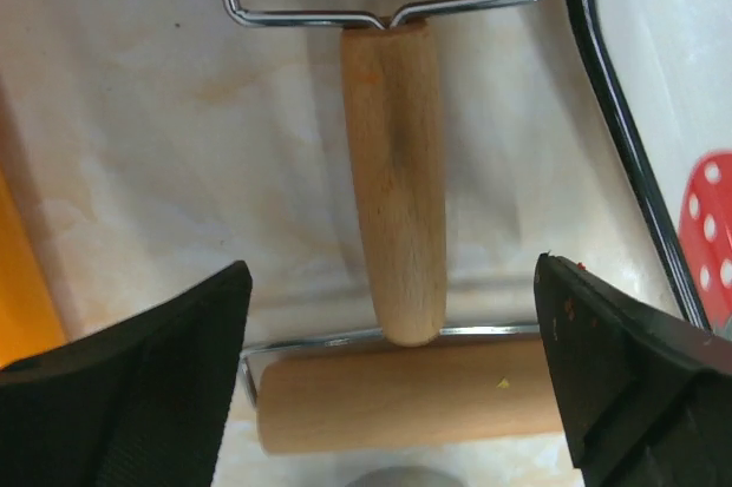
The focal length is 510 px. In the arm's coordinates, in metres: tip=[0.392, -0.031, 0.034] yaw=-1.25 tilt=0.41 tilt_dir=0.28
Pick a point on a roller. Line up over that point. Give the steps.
Roller: pixel (397, 216)
Where the gripper would land: (400, 270)
Error right in the image ≈ -0.001 m
Error up in the image ≈ 0.022 m
Image right, in the arm's axes = (cos(yaw), sin(yaw)) = (cos(-1.25), sin(-1.25)) = (0.315, -0.949)
Image up, in the arm's axes = (-sin(yaw), cos(yaw)) = (0.949, 0.315)
Move = error right × image right + error up × image up = -0.001 × (0.315, -0.949) + 0.022 × (0.949, 0.315) = (0.021, 0.008) m
Goal = tip + move = (0.392, -0.031) + (0.021, 0.008) = (0.413, -0.023) m
Distance to move = √(0.021² + 0.008²) = 0.022 m
Lined up already (within 0.02 m)? 0.022 ≥ 0.02, so no
